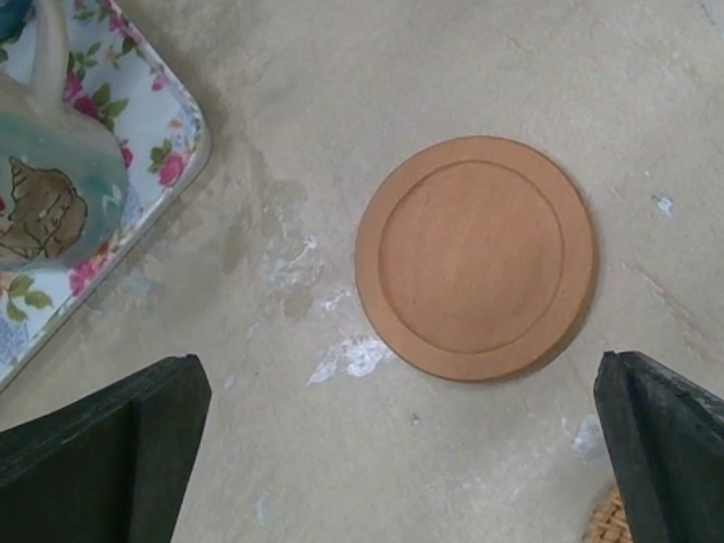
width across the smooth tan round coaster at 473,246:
4 inches
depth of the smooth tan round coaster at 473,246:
10 inches
